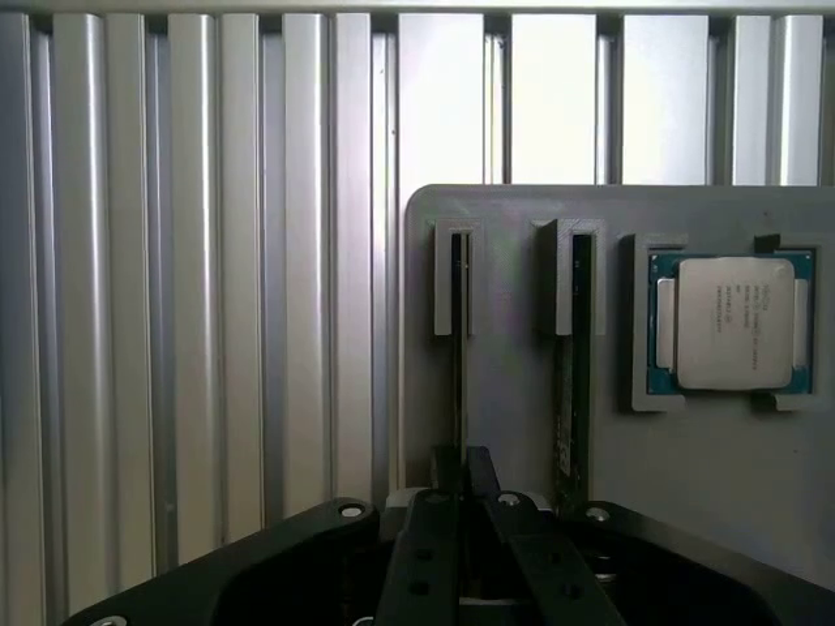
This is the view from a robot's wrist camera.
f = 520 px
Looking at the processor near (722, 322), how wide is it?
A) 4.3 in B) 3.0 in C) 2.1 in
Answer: C
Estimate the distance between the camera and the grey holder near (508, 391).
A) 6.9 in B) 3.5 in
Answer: A
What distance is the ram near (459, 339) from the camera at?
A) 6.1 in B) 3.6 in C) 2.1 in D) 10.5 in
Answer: A
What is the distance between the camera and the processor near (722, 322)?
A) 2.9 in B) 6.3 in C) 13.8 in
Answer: B
